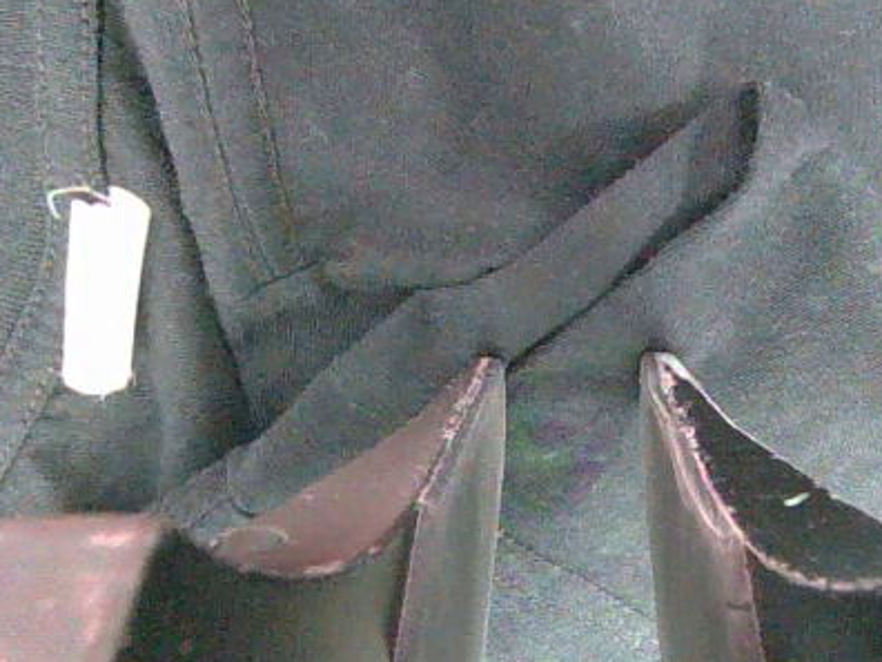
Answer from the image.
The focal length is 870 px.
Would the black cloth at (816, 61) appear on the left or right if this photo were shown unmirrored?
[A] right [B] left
A
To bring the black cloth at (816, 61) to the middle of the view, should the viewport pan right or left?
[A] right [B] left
A
